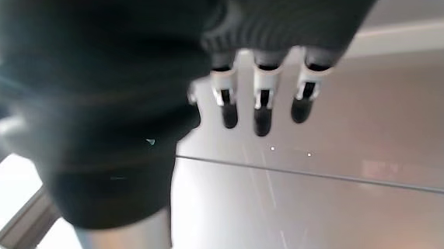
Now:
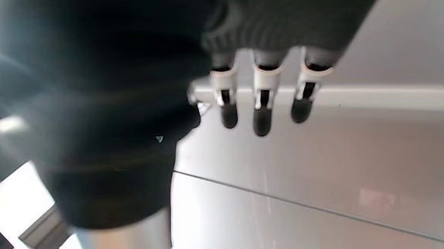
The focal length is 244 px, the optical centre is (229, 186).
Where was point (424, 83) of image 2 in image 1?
[419, 18]
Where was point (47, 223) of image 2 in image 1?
[23, 221]
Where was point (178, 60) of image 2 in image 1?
on the gripper
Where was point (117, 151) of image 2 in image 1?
on the gripper
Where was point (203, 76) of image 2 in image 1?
on the gripper
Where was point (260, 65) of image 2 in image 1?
on the gripper
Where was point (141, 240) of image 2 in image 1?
on the gripper
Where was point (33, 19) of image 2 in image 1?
on the gripper
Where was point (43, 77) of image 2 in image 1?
on the gripper
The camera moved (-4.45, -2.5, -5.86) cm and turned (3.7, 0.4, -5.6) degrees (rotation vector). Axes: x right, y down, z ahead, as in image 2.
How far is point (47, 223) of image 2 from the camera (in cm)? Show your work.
Same point in image 1: (23, 221)
Lens distortion: small
Corrected for the turn = (23, 221) rotated by (-3.7, -0.4, 5.6) degrees = (15, 217)
Shift in x = 15 - 47 = -32 px
Pixels from centre = 15 - 229 = -214 px
Depth = (focal length × move right - pixels from centre × move ahead) / shift = (244 × (-4.45) - (-214) × (-5.86)) / (-32) = (-1085.8 - 1254.04) / (-32) = -2339.84 / (-32) = 73.1 cm
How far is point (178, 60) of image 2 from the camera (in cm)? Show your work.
Same point in image 1: it moves with the camera, so can't triangulate
Estimated depth ≈ 5.6 cm
